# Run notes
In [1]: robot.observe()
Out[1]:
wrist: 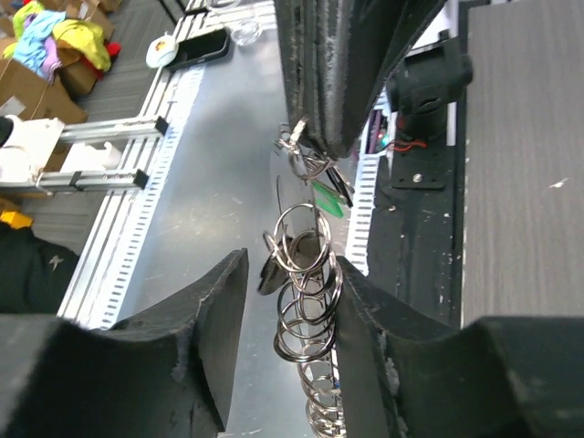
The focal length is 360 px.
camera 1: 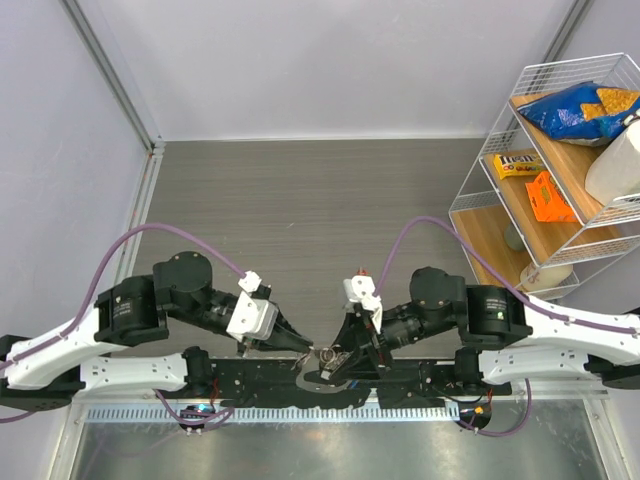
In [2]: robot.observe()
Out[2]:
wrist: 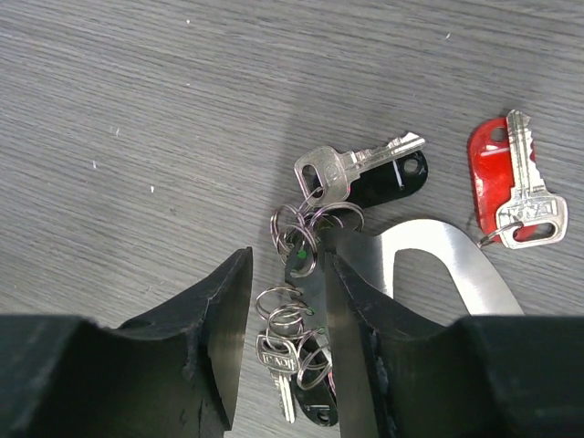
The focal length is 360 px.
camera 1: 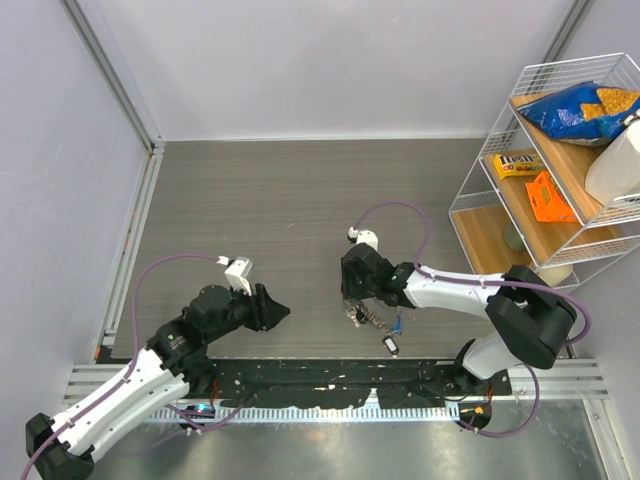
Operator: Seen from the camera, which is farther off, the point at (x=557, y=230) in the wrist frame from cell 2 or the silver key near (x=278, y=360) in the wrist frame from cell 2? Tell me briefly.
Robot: Looks like the silver key near (x=278, y=360) in the wrist frame from cell 2.
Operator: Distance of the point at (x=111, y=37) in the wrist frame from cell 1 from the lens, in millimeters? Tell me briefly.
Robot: 2504 millimeters, roughly.
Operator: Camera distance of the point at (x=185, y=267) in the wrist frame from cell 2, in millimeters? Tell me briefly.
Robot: About 183 millimeters.
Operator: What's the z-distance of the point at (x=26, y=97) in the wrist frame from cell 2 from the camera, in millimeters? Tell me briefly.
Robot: Somewhere near 183 millimeters.
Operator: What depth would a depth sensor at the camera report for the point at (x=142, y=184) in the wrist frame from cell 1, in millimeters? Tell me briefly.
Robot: It's about 628 millimeters away.
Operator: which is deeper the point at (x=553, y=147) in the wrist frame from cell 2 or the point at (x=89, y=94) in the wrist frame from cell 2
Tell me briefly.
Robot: The point at (x=89, y=94) in the wrist frame from cell 2 is further.
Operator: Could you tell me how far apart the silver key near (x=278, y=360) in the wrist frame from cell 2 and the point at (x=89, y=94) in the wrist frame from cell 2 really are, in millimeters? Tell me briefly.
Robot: approx 162 millimeters
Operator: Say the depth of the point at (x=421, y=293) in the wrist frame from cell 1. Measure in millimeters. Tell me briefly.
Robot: Around 417 millimeters.
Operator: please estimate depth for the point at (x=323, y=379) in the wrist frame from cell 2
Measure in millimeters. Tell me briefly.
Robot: Around 176 millimeters.
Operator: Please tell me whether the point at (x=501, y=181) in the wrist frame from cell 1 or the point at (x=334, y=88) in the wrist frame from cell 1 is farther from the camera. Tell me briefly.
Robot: The point at (x=501, y=181) in the wrist frame from cell 1 lies farther out.
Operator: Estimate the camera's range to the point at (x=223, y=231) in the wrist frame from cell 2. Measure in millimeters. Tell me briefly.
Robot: Depth: 173 millimeters.
